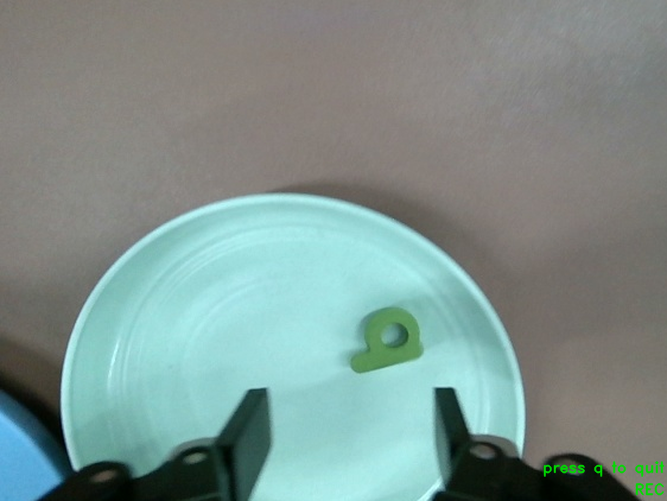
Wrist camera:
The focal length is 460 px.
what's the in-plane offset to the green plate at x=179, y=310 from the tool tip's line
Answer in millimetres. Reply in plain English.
The alignment correction needed for the green plate at x=179, y=310 in the gripper's own frame is 84 millimetres to the left and 20 millimetres up.
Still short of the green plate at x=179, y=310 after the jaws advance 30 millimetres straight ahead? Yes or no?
yes
